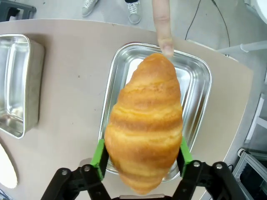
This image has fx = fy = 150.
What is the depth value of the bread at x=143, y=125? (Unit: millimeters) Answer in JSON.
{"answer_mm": 96}

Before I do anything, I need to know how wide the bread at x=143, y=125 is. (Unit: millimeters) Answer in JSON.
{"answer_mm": 53}

